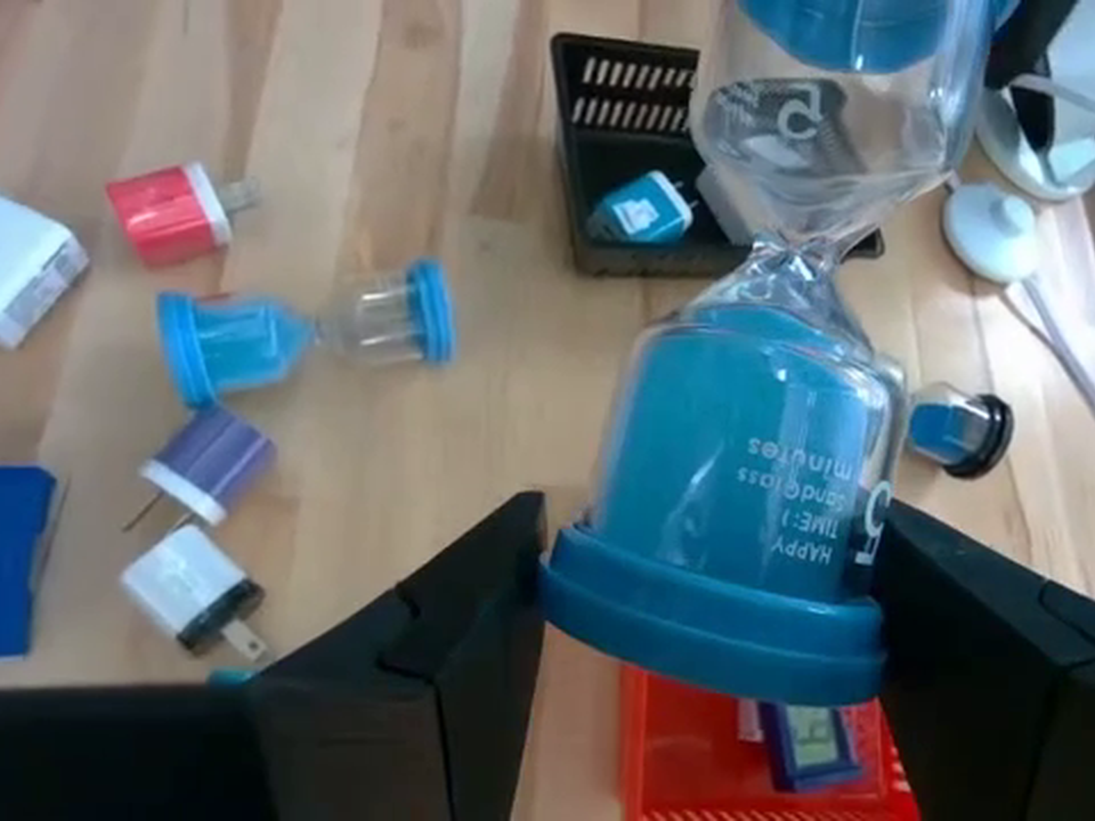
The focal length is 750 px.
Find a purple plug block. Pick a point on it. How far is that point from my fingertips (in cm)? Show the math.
Where the fingertips would meet: at (711, 531), depth: about 10.9 cm
Purple plug block: at (211, 464), depth: about 25.7 cm
Forward = object depth - fingertip depth = 25.7 - 10.9 = 14.8 cm
Right of the fingertips: about -15.9 cm
Down from the fingertips: about 0.2 cm
Straight-line distance = sqrt(forward^2 + right^2 + down^2) = sqrt(14.8^2 + (-15.9)^2 + 0.2^2) = 21.7 cm
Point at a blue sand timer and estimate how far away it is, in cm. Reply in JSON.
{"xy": [236, 338], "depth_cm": 27.0}
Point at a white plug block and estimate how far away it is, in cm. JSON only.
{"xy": [1, 258], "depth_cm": 25.8}
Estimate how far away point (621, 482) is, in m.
0.09
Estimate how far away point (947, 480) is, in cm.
39.7
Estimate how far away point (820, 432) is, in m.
0.08
